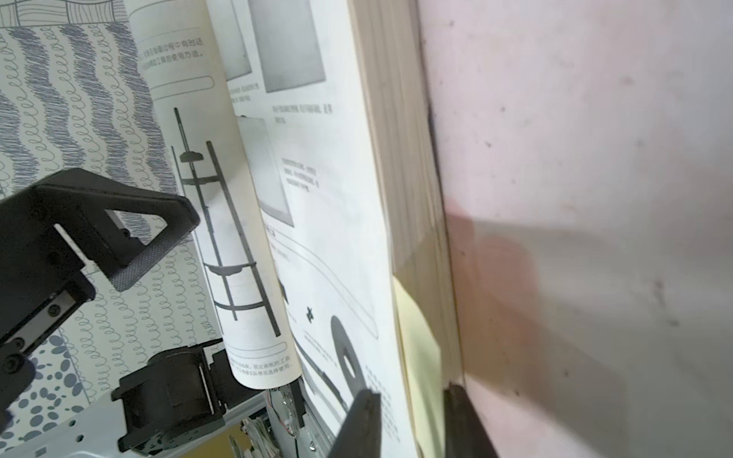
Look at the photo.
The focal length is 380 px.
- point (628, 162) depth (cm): 6
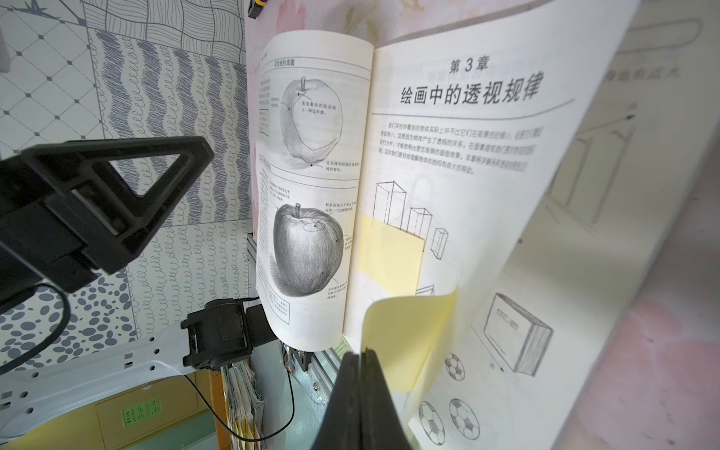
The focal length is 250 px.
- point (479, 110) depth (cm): 13
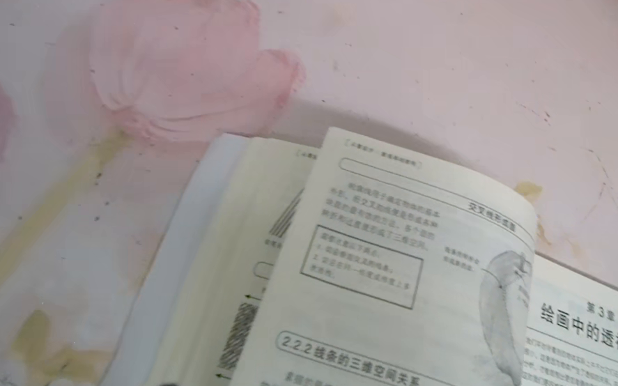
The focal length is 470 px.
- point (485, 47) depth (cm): 35
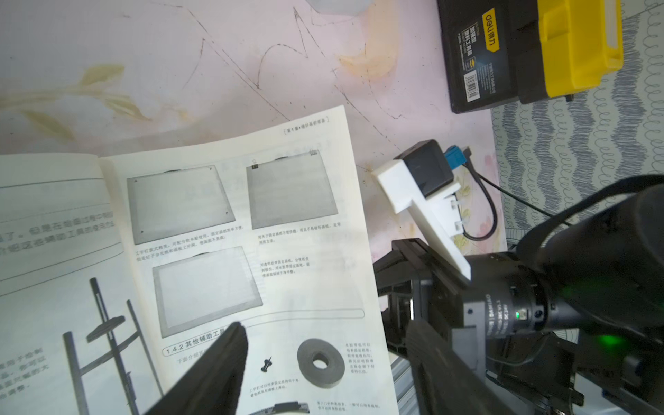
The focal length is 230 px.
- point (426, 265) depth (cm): 18
